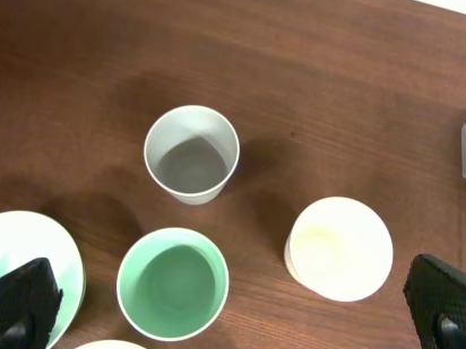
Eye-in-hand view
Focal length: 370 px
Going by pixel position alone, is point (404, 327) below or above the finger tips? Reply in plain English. In the shot, point (404, 327) is below the finger tips.
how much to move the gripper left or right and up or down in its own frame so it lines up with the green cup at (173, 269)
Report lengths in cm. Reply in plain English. The alignment correction needed for the green cup at (173, 269) in the gripper's own frame is 5.7 centimetres left and 17.6 centimetres down.
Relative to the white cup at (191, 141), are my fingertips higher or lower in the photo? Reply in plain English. The fingertips are lower in the photo.
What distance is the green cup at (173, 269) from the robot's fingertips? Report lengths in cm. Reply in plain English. 25.9 centimetres in a straight line.
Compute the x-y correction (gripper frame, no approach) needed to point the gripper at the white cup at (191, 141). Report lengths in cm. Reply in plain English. It's 4.4 centimetres left and 8.2 centimetres down in the gripper's frame.
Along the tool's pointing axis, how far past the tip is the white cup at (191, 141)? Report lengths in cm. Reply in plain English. Approximately 25.5 centimetres.
